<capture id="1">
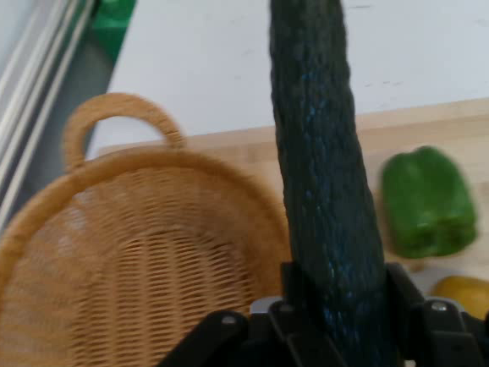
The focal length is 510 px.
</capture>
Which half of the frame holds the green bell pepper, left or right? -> right
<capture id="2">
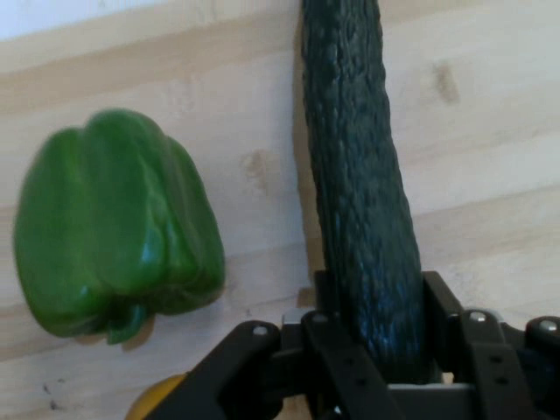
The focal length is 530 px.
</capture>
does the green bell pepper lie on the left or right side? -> left
